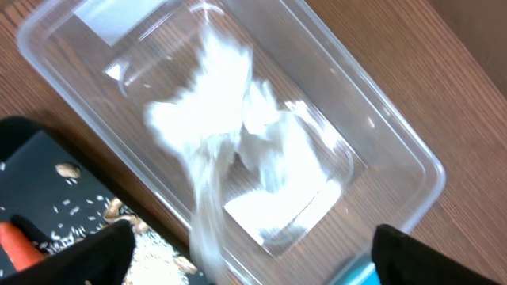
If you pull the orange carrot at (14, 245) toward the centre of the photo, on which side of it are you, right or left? Right
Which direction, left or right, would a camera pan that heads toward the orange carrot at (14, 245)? Left
